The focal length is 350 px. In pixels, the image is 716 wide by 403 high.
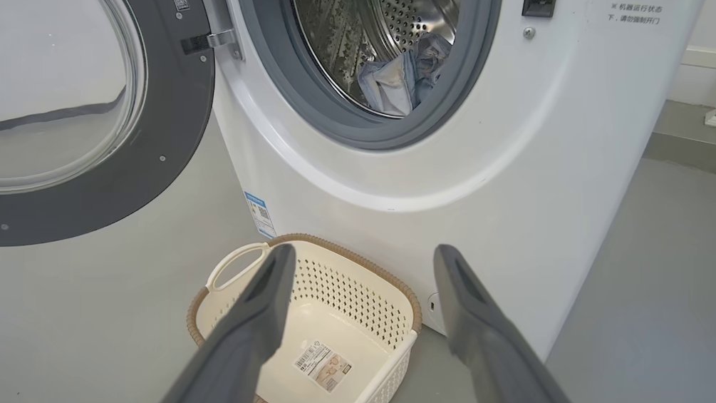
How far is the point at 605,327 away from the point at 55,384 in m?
0.83

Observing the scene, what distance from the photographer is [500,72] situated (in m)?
0.28

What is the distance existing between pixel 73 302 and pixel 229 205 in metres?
0.36

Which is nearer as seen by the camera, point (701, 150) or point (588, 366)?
point (588, 366)

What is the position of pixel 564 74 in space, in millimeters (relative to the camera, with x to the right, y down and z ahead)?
(142, -88, 241)

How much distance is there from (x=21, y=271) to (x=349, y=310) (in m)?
0.74

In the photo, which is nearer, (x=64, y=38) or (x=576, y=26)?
(x=576, y=26)

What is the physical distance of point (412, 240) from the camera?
43.9cm

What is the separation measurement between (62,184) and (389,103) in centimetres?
43.1

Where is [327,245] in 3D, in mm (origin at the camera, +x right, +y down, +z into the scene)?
(-47, 64, 531)

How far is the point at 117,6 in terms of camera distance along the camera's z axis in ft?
1.18

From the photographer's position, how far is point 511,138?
29.9cm

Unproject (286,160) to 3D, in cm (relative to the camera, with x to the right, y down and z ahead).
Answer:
(-10.7, -6.1, 51.7)

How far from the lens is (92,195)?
43.9 cm

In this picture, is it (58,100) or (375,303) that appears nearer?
(58,100)

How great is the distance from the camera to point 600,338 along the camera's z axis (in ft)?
1.65

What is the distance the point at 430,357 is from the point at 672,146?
78.8 cm

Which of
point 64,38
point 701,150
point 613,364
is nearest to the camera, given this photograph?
point 64,38

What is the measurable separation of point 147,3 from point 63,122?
0.539 feet

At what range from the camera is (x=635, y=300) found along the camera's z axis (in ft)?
1.80

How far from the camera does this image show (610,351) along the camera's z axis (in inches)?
19.18

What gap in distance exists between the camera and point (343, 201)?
485mm

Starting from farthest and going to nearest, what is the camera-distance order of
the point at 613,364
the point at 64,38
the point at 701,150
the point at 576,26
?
the point at 701,150, the point at 613,364, the point at 64,38, the point at 576,26
